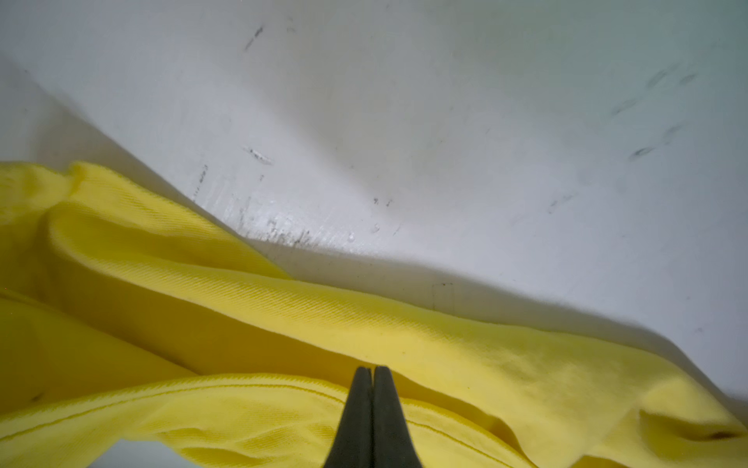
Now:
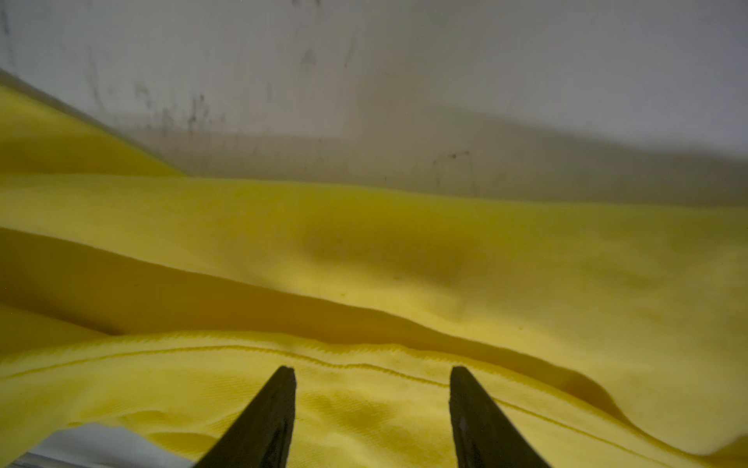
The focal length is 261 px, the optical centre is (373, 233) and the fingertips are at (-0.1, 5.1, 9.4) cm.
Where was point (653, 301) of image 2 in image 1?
[533, 388]
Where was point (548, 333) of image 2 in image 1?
[485, 393]
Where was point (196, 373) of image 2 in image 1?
[247, 400]
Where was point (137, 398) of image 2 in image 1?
[188, 418]
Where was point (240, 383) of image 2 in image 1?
[275, 411]
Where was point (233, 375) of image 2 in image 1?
[271, 405]
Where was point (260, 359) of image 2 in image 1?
[300, 396]
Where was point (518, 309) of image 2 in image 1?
[469, 377]
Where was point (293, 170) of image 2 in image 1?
[350, 277]
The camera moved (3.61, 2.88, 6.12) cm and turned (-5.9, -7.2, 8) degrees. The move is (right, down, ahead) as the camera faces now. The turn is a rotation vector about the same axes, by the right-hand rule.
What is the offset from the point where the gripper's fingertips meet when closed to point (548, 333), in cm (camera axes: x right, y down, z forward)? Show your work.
Match in image 1: (485, 393)
Lens distortion: small, but non-square pixels can throw off triangulation
Depth by eye: about 10.0 cm
Right of the camera: about 6.7 cm
Down from the camera: about 3.6 cm
From the fingertips = (right, down, depth) - fingertips = (6.7, 3.6, 10.0) - (-0.1, 5.1, 9.4) = (6.8, -1.5, 0.6) cm
Between the fingers? no
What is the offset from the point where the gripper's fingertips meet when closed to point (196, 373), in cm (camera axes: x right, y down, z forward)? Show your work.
Match in image 1: (247, 400)
Lens distortion: small
With the camera's turn undone = (247, 400) rotated by (5.9, 7.2, -8) degrees = (311, 370)
Parallax in x = 311 - 196 = 115 px
Pixels from centre = 311 - 373 = -62 px
Depth = (focal length * move right - pixels from centre * move ahead) / parallax = (261 * 3.61 - (-62) * 6.12) / 115 = (942.21 - (-379.44)) / 115 = 1321.65 / 115 = 11.5 cm
Right of the camera: about -7.8 cm
Down from the camera: about 5.7 cm
From the fingertips = (right, down, depth) - fingertips = (-7.8, 5.7, 11.5) - (-0.1, 5.1, 9.4) = (-7.7, 0.6, 2.1) cm
Between the fingers? no
